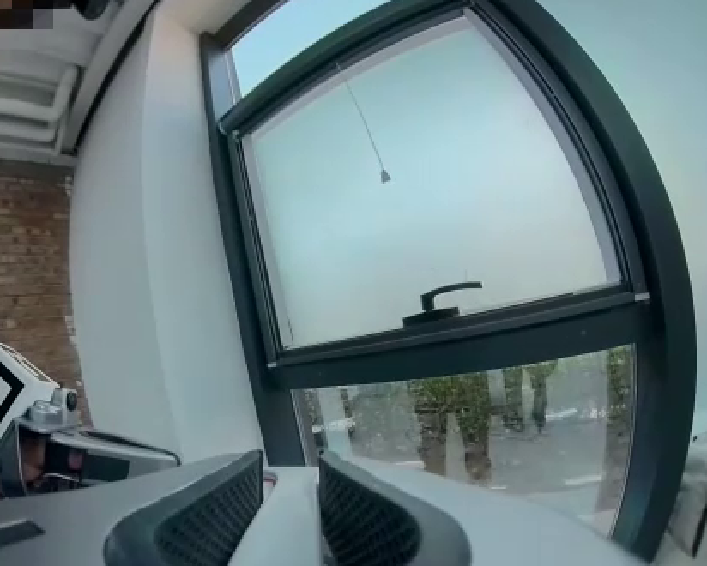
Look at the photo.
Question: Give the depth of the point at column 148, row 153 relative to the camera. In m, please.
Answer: 0.520

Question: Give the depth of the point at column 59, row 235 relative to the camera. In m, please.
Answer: 0.888

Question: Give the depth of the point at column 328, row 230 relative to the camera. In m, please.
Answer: 0.678

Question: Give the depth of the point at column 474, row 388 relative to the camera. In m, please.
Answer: 0.583

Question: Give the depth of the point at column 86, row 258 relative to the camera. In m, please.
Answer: 0.711

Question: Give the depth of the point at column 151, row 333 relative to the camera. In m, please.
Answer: 0.432

